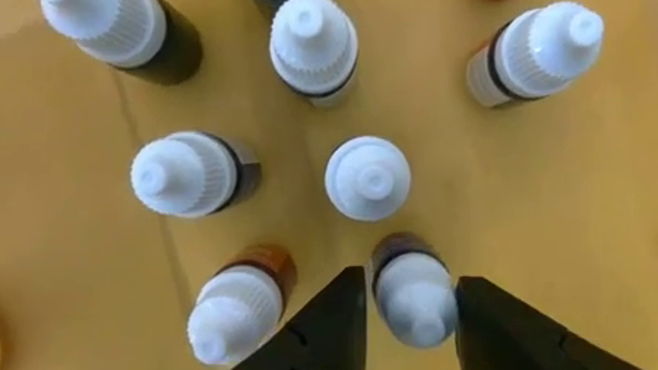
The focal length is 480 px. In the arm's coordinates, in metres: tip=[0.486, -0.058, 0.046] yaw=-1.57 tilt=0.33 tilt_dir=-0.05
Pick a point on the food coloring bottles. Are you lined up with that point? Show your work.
Food coloring bottles: pixel (369, 179)
Going straight down, the gripper lands at: (416, 290)
Error right in the image ≈ -0.011 m
Error up in the image ≈ 0.025 m
Image right, in the arm's axes = (cos(yaw), sin(yaw)) = (cos(-1.57), sin(-1.57)) = (0.001, -1.000)
Image up, in the arm's axes = (-sin(yaw), cos(yaw)) = (1.000, 0.001)
Move = error right × image right + error up × image up = -0.011 × (0.001, -1.000) + 0.025 × (1.000, 0.001) = (0.025, 0.011) m
New position = tip + move = (0.486, -0.058) + (0.025, 0.011) = (0.511, -0.047) m
Length of the move = √(0.025² + 0.011²) = 0.027 m
Lined up (within 0.02 m)? 0.027 ≥ 0.02, so no
